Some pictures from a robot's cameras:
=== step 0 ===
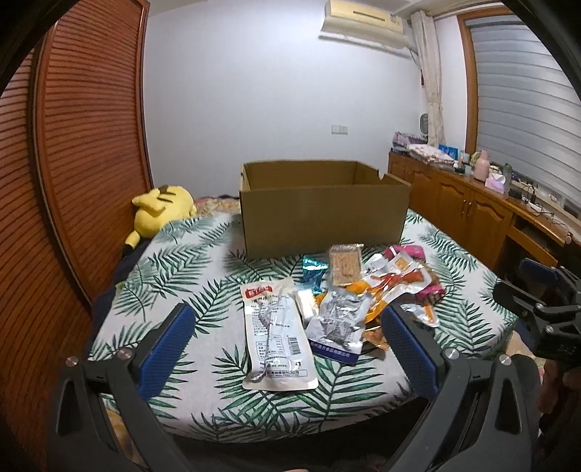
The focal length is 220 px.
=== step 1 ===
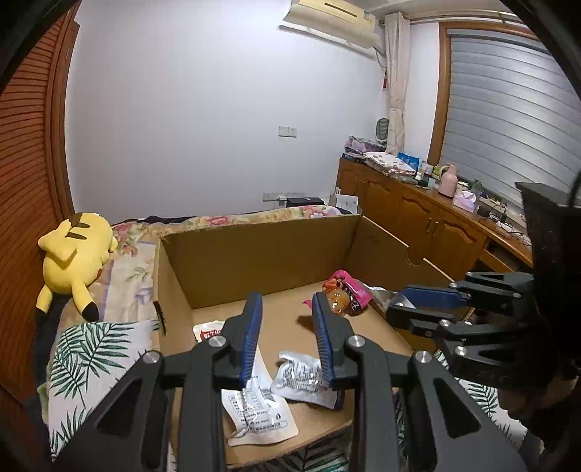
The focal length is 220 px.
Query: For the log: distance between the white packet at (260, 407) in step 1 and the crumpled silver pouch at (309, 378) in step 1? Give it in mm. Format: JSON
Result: {"value_mm": 63}
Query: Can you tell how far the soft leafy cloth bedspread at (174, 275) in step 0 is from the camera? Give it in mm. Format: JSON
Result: {"value_mm": 334}
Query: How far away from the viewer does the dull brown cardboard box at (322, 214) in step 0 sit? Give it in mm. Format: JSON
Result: {"value_mm": 354}
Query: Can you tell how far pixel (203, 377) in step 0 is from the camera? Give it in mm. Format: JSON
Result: {"value_mm": 186}
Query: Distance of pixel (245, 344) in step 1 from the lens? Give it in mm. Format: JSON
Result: {"value_mm": 81}
